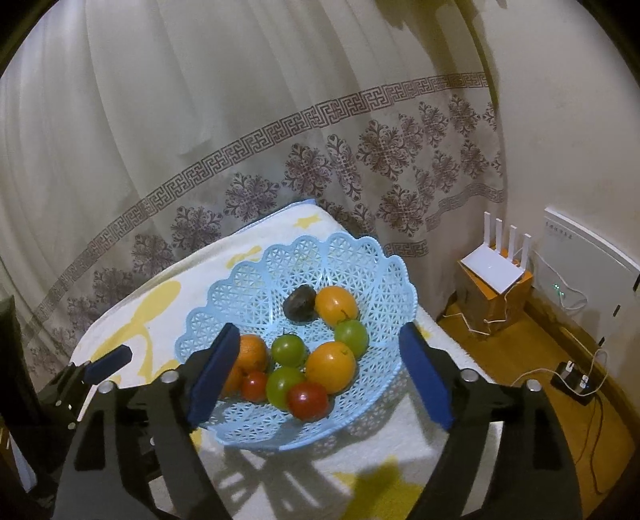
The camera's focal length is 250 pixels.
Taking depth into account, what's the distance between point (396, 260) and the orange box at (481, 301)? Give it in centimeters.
Measured point to point, point (396, 260) and the orange box at (481, 301) are 74.9 cm apart.
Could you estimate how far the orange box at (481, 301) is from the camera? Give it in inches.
Measured from the camera, the orange box at (481, 301) is 28.2 in away.
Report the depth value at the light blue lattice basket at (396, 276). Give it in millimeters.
Looking through the camera, the light blue lattice basket at (396, 276) is about 190 mm away.
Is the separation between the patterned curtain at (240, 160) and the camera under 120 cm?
Yes.
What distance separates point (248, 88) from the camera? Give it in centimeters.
The z-distance from the camera to point (248, 88) is 43.2 cm.
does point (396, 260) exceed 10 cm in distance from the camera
Yes.
